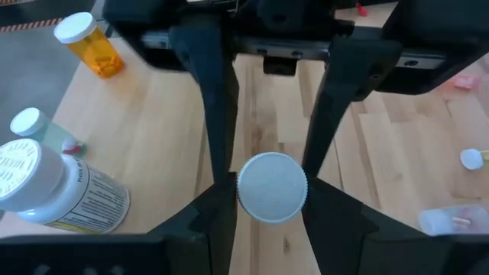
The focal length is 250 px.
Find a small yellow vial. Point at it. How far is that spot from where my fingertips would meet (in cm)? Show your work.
Where the fingertips would meet: pixel (269, 183), depth ≈ 11.0 cm
Small yellow vial: pixel (79, 33), depth ≈ 26.6 cm
Forward = object depth - fingertip depth = 26.6 - 11.0 = 15.6 cm
Right of the fingertips ≈ -19.2 cm
Down from the fingertips ≈ -13.4 cm
Straight-line distance = √(forward² + right² + down²) = √(15.6² + (-19.2)² + (-13.4)²) = 28.1 cm
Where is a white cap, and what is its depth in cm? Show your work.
Position in the image: (272, 179)
Edge pixels: (272, 152), (272, 223)
Apparent size = 223 - 152 = 71 px
True size ≈ 2.6 cm
Distance from the camera = focal length × true size / apparent size = 250 × 2.6 / 71 = 9.2 cm
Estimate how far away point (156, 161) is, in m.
0.243
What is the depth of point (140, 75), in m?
0.311
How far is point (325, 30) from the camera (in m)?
0.125
